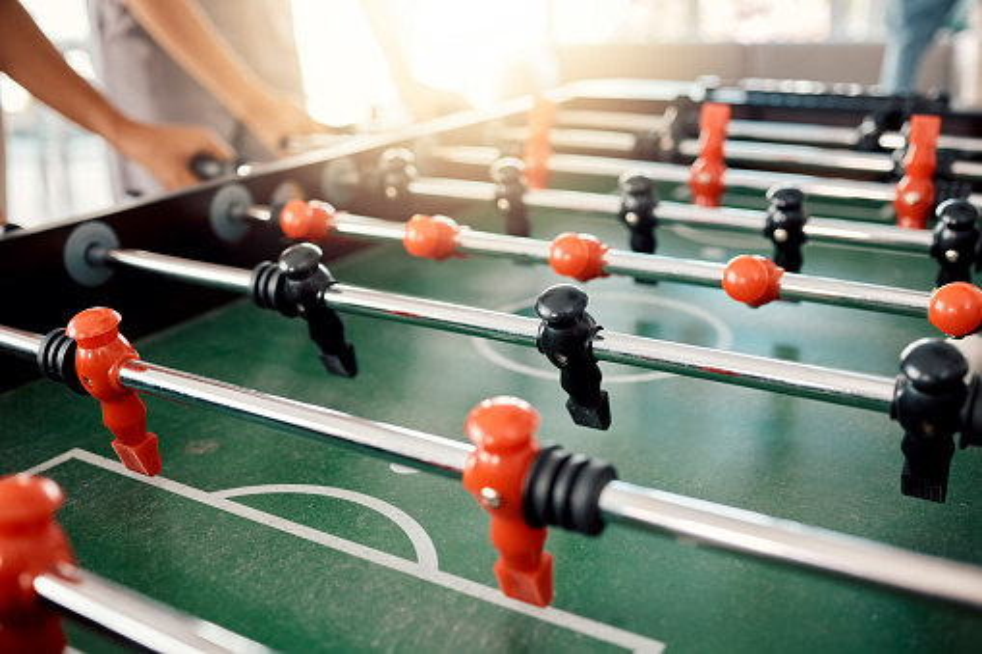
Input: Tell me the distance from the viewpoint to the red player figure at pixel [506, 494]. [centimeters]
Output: 74.3 centimetres
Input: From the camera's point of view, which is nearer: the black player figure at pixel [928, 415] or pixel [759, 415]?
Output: the black player figure at pixel [928, 415]
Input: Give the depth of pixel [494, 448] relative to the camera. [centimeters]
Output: 73.7 centimetres
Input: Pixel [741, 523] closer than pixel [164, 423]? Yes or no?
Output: yes
